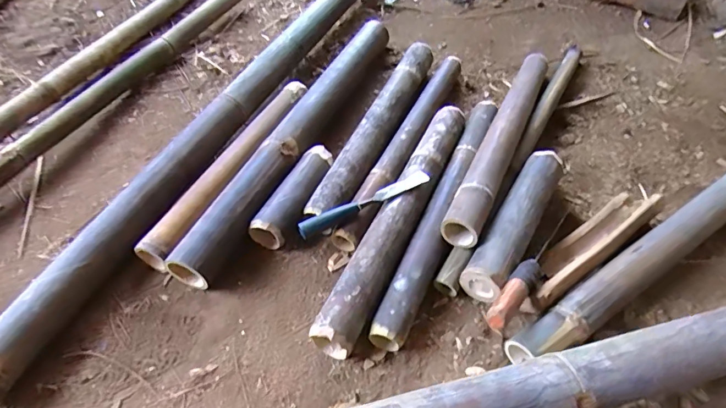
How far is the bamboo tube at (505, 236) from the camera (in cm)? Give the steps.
Endpoints: (556, 154), (473, 298)
Physical span ≈ 27.6 cm
Span in the image = √((556 - 473)² + (298 - 154)²) = 166 px
Focal length ≈ 430 px
Distance = focal length × physical span / span in the image = 430 × 27.6 / 166 = 71.5 cm
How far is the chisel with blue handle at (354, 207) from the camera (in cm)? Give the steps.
Endpoints: (298, 232), (425, 172)
Physical span ≈ 22.9 cm
Span in the image = √((425 - 298)² + (232 - 172)²) = 140 px
Distance = focal length × physical span / span in the image = 430 × 22.9 / 140 = 70.3 cm
